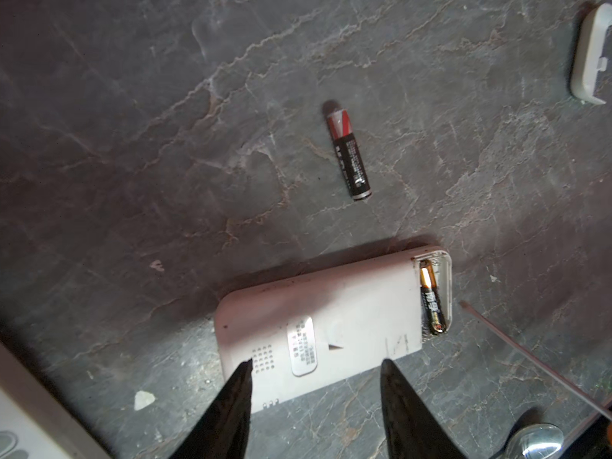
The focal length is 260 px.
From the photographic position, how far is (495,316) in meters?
0.18

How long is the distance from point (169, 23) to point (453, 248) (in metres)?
0.18

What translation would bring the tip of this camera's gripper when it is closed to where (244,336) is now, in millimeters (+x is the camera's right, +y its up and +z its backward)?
(-30, 6, -21)

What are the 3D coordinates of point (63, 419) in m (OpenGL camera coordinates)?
(-0.095, -0.070, -0.106)

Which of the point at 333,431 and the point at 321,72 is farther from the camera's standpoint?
the point at 333,431

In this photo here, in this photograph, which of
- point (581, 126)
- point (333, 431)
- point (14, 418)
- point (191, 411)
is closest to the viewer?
point (14, 418)

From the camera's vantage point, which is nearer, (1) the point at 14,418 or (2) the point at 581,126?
(1) the point at 14,418

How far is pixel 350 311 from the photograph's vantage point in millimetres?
129

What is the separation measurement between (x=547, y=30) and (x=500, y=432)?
27.8 cm

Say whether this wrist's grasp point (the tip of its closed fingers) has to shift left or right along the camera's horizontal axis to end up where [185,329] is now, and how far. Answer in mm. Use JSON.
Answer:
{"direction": "left", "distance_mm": 59}

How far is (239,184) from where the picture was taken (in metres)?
0.12

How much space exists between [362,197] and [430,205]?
0.05m

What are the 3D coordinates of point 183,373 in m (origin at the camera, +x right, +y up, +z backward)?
(-0.058, -0.064, -0.126)

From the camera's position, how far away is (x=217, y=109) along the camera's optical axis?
0.376 feet

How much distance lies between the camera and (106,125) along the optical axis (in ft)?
0.34

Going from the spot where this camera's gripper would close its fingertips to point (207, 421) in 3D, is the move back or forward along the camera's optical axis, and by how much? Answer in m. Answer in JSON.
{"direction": "back", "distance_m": 0.026}

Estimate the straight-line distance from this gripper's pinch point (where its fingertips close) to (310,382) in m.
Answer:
0.04

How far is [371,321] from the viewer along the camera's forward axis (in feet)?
0.44

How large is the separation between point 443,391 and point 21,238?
241mm

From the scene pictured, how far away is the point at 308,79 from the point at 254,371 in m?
0.13

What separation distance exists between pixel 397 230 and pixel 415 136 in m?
0.05

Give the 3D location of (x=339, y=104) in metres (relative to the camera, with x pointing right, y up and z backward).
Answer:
(0.017, 0.059, -0.130)

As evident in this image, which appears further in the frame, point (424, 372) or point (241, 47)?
point (424, 372)

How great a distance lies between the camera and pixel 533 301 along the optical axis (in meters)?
0.19

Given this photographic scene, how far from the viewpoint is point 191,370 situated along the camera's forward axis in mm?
127

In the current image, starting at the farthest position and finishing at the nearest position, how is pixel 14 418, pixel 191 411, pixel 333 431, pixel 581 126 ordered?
pixel 581 126, pixel 333 431, pixel 191 411, pixel 14 418

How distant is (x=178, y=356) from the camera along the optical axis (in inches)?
4.88
